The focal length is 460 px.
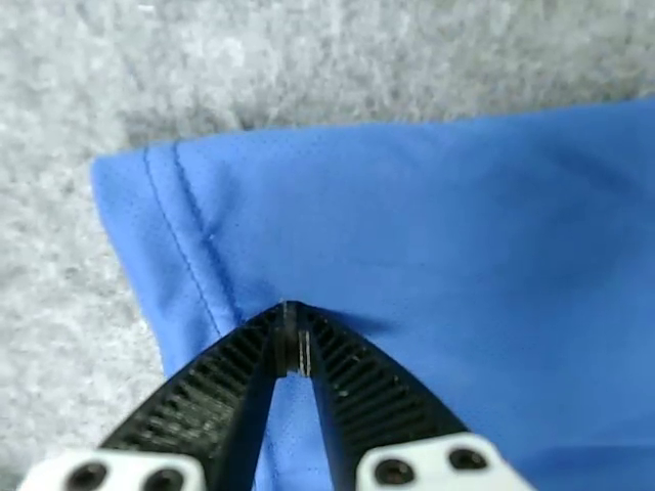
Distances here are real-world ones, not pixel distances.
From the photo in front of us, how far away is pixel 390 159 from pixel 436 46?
26mm

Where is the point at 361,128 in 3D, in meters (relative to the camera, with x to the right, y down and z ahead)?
(0.011, -0.025, 0.106)

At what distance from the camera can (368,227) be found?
0.118 metres

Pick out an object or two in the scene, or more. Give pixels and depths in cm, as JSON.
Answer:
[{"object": "blue fabric", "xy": [430, 226], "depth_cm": 11.8}, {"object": "stitched hem", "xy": [189, 247], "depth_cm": 11.4}]

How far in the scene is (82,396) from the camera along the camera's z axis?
143 mm

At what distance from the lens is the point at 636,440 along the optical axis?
142 millimetres

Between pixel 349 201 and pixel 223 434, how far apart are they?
0.194 feet

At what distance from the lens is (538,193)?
4.40 inches

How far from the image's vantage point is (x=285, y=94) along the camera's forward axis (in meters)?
0.105

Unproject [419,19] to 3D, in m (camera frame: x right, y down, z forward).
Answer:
(0.022, -0.046, 0.099)

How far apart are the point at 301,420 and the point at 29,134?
0.105 metres

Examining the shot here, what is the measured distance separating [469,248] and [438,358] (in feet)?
0.117

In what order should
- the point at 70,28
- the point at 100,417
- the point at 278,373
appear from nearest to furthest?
1. the point at 70,28
2. the point at 278,373
3. the point at 100,417

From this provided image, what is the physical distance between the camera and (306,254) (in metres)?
0.121

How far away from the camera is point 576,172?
10.8 cm

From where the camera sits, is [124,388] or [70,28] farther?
[124,388]

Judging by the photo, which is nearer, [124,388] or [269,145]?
[269,145]

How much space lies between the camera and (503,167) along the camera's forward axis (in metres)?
0.108
